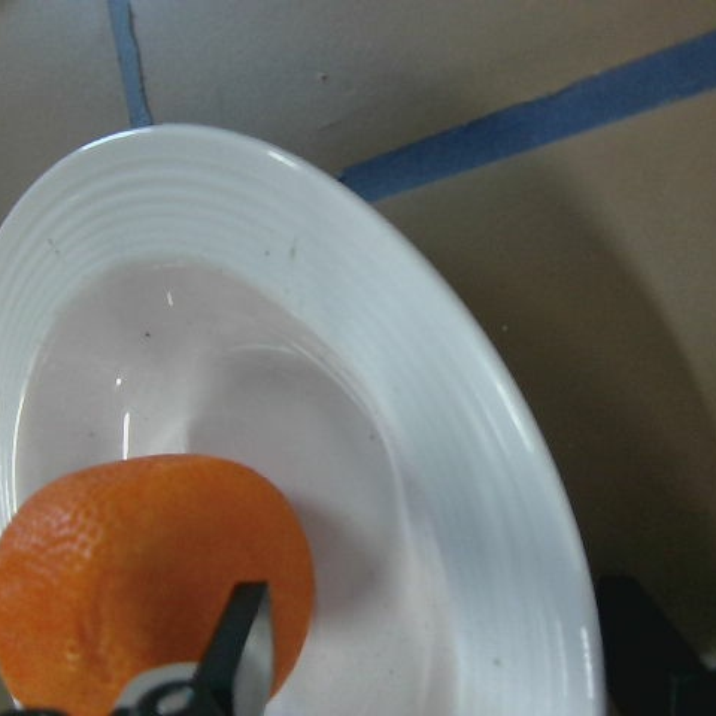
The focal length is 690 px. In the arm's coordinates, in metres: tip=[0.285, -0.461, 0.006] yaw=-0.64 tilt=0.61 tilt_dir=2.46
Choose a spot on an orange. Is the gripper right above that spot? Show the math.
Orange: pixel (117, 566)
Where the gripper would land: (432, 606)
Gap right in the picture ≈ -0.042 m
Gap up in the picture ≈ 0.019 m
Picture right, in the arm's axes = (cos(yaw), sin(yaw)) = (cos(-0.64), sin(-0.64)) = (0.802, -0.597)
Picture up, in the arm's axes = (-sin(yaw), cos(yaw)) = (0.597, 0.802)
Move = gap right × picture right + gap up × picture up = -0.042 × (0.802, -0.597) + 0.019 × (0.597, 0.802) = (-0.022, 0.040) m
New position = tip + move = (0.285, -0.461) + (-0.022, 0.040) = (0.263, -0.421) m
Distance to move = √((-0.022)² + 0.040²) = 0.046 m
Lined up (within 0.02 m)? 0.046 ≥ 0.02, so no
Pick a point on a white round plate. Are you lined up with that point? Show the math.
White round plate: pixel (187, 291)
Where the gripper would land: (432, 606)
Gap right in the picture ≈ -0.064 m
Gap up in the picture ≈ 0.074 m
Picture right, in the arm's axes = (cos(yaw), sin(yaw)) = (cos(-0.64), sin(-0.64)) = (0.802, -0.597)
Picture up, in the arm's axes = (-sin(yaw), cos(yaw)) = (0.597, 0.802)
Move = gap right × picture right + gap up × picture up = -0.064 × (0.802, -0.597) + 0.074 × (0.597, 0.802) = (-0.007, 0.098) m
New position = tip + move = (0.285, -0.461) + (-0.007, 0.098) = (0.278, -0.363) m
Distance to move = √((-0.007)² + 0.098²) = 0.098 m
Lined up (within 0.02 m)? 0.098 ≥ 0.02, so no
